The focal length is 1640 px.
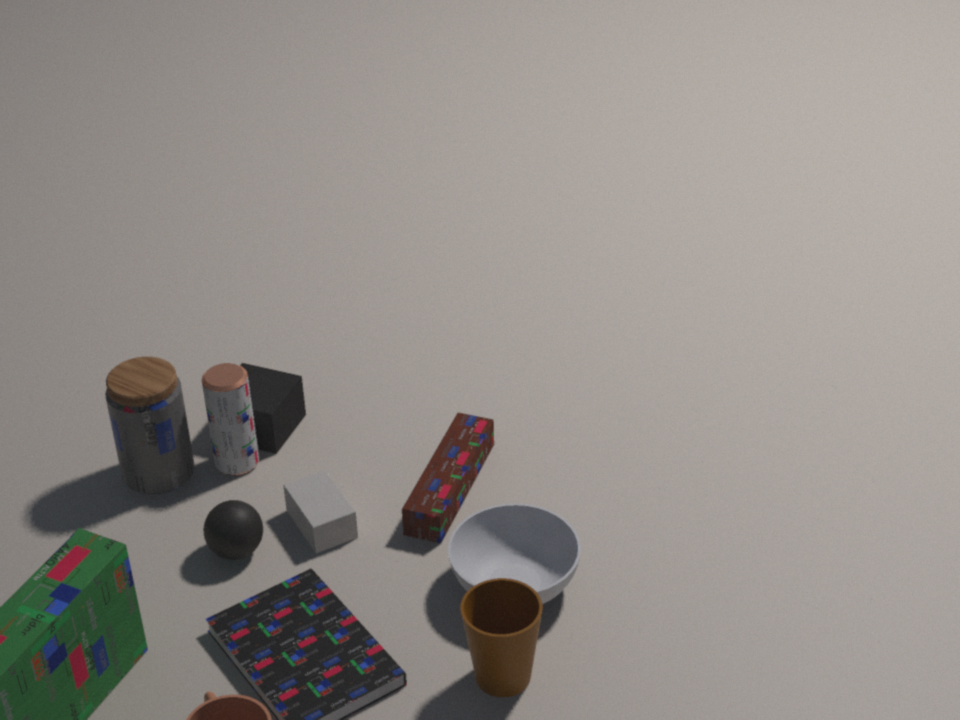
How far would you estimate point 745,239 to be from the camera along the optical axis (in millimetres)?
2348

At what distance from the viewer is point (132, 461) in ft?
6.24

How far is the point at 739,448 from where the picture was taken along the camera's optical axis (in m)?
1.97

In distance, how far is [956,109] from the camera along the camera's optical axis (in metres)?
2.64

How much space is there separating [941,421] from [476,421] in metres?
0.57

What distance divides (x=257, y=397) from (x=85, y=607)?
43.8 centimetres

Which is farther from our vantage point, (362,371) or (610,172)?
(610,172)

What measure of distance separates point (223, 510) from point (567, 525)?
37.9 cm

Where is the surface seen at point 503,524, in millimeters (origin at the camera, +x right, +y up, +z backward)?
(26, -184, -1828)

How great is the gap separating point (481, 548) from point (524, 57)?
49.37 inches

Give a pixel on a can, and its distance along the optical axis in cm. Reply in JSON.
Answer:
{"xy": [230, 418], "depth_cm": 190.1}

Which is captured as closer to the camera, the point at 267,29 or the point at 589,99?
the point at 589,99

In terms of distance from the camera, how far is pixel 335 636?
1716 millimetres

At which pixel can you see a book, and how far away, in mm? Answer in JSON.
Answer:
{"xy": [305, 651], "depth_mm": 1700}

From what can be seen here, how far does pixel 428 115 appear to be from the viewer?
2673mm

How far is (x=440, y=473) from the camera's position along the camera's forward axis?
6.195 feet

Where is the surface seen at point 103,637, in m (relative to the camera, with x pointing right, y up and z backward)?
(-0.378, -0.279, -1.646)

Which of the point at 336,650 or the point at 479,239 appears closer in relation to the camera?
the point at 336,650

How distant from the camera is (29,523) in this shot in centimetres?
189.8
